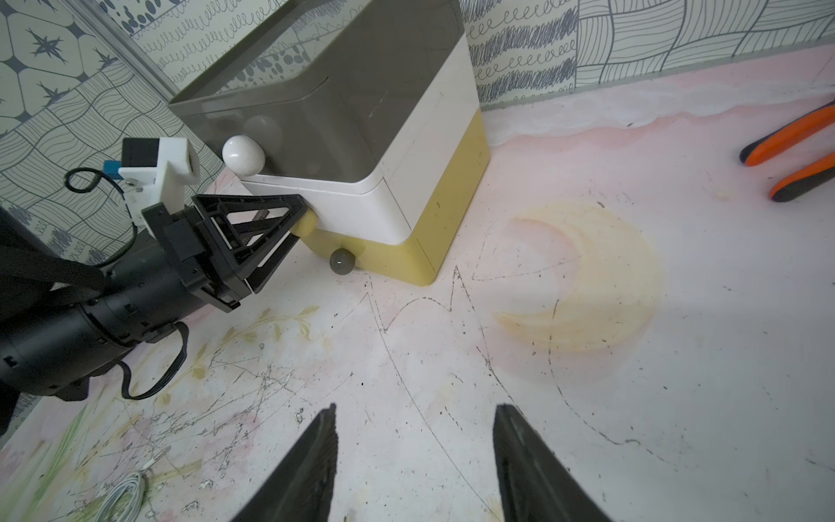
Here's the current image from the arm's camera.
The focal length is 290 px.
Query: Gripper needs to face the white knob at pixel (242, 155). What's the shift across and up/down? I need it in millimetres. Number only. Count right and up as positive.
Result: -130, 52
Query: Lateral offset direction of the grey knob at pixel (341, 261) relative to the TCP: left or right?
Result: left
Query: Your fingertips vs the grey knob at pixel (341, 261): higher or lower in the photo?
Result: lower
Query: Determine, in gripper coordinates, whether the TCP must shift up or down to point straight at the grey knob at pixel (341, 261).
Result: down
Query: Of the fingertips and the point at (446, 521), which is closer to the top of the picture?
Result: the fingertips
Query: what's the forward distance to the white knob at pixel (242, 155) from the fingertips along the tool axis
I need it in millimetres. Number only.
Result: 163
